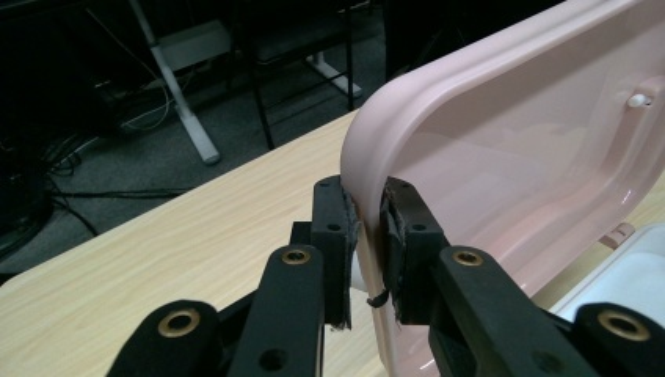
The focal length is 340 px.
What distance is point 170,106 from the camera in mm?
1775

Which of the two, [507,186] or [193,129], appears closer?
[507,186]

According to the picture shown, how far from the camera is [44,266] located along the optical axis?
39.5 centimetres

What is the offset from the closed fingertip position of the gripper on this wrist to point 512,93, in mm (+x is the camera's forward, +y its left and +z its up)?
(49, -76, 52)

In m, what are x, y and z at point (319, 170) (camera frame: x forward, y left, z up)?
(0.464, 0.016, 0.023)

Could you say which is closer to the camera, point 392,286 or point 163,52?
point 392,286

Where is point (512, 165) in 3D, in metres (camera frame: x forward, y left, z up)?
(0.185, -0.099, 0.012)

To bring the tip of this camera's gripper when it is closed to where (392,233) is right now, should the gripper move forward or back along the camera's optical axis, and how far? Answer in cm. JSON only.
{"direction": "back", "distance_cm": 2.9}

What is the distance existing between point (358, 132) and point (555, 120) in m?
0.15

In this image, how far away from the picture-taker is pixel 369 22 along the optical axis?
7.624 ft

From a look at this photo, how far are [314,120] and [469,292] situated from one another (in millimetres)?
1579

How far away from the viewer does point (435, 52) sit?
1.48m

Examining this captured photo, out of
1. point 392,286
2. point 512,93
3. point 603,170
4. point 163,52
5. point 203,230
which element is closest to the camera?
point 392,286

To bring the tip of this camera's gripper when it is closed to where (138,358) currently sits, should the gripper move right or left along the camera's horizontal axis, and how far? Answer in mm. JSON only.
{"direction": "left", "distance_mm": 40}

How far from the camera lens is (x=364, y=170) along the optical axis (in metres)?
0.09

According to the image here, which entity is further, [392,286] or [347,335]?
[347,335]

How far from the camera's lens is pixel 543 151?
195 millimetres

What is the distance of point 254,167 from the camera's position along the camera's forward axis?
18.85 inches

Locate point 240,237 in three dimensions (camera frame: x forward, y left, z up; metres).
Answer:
(0.400, 0.106, -0.059)

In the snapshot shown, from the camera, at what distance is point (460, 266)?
0.07m

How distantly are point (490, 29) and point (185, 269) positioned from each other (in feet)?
4.40

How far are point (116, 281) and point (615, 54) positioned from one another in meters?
0.47

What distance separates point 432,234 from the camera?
0.08 metres

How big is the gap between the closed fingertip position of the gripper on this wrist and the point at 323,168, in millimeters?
354

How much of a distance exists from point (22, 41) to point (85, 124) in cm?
37.8

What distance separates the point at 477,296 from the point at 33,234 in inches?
65.22

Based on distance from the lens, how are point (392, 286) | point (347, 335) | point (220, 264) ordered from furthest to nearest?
point (220, 264) → point (347, 335) → point (392, 286)
